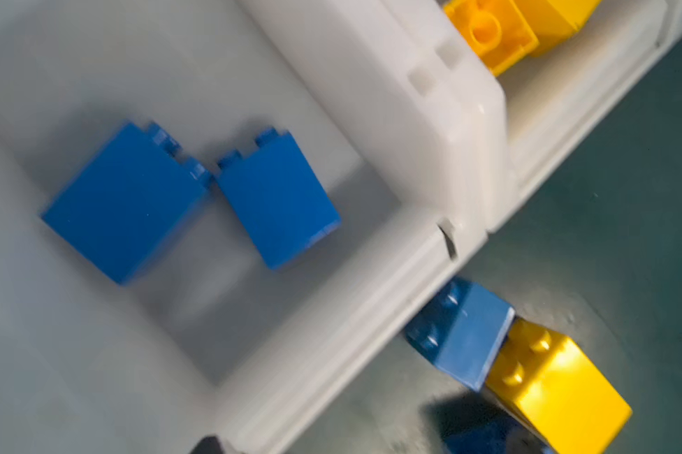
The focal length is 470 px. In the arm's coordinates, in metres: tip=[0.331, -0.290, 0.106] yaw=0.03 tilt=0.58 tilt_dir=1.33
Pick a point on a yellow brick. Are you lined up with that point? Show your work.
Yellow brick: pixel (546, 381)
Spot straight below the gripper: (328, 364)
Offset right in the image ≈ 0.083 m
Offset up in the image ≈ -0.014 m
Image right, in the arm's axes = (cos(yaw), sin(yaw)) = (cos(0.03), sin(0.03)) = (1.000, 0.030)
Image up, in the arm's axes = (-sin(yaw), cos(yaw)) = (-0.030, 1.000)
Move = offset right × image right + offset up × image up = 0.083 × (1.000, 0.030) + (-0.014) × (-0.030, 1.000) = (0.083, -0.012) m
Goal = tip + move = (0.331, -0.290) + (0.083, -0.012) = (0.414, -0.302) m
Length of the move = √(0.083² + (-0.012)²) = 0.084 m
Lined up (within 0.02 m)? 0.084 ≥ 0.02, so no
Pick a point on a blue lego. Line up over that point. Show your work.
Blue lego: pixel (136, 195)
Spot straight below the gripper: (328, 364)
Offset right in the image ≈ -0.060 m
Offset up in the image ≈ 0.050 m
Image right, in the arm's axes = (cos(yaw), sin(yaw)) = (cos(0.03), sin(0.03)) = (1.000, 0.030)
Image up, in the arm's axes = (-sin(yaw), cos(yaw)) = (-0.030, 1.000)
Move = offset right × image right + offset up × image up = -0.060 × (1.000, 0.030) + 0.050 × (-0.030, 1.000) = (-0.061, 0.048) m
Goal = tip + move = (0.331, -0.290) + (-0.061, 0.048) = (0.270, -0.242) m
Length of the move = √((-0.061)² + 0.048²) = 0.078 m
Lined up already (within 0.02 m)? 0.078 ≥ 0.02, so no
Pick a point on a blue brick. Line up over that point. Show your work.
Blue brick: pixel (458, 328)
Spot straight below the gripper: (328, 364)
Offset right in the image ≈ 0.048 m
Offset up in the image ≈ 0.006 m
Image right, in the arm's axes = (cos(yaw), sin(yaw)) = (cos(0.03), sin(0.03)) = (1.000, 0.030)
Image up, in the arm's axes = (-sin(yaw), cos(yaw)) = (-0.030, 1.000)
Move = offset right × image right + offset up × image up = 0.048 × (1.000, 0.030) + 0.006 × (-0.030, 1.000) = (0.048, 0.007) m
Goal = tip + move = (0.331, -0.290) + (0.048, 0.007) = (0.379, -0.283) m
Length of the move = √(0.048² + 0.007²) = 0.049 m
Lined up already (within 0.02 m)? 0.049 ≥ 0.02, so no
